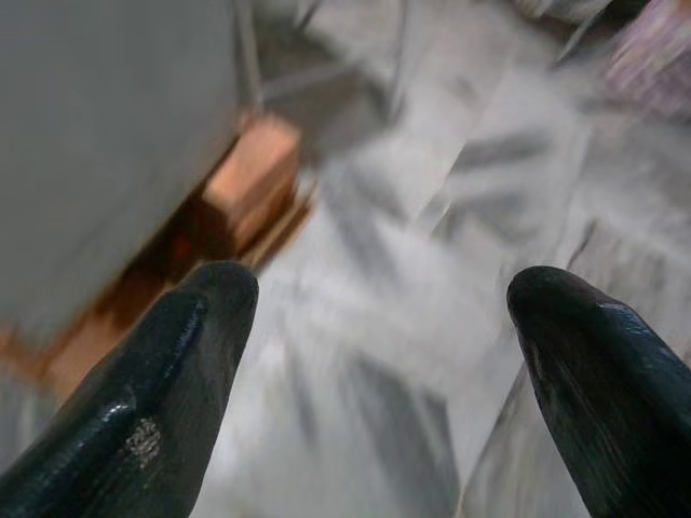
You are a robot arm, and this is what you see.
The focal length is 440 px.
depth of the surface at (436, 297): 912 millimeters
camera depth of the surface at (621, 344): 66 millimeters
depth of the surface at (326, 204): 974 millimeters
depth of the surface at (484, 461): 778 millimeters
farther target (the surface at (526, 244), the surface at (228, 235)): the surface at (526, 244)
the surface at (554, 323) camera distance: 81 millimeters
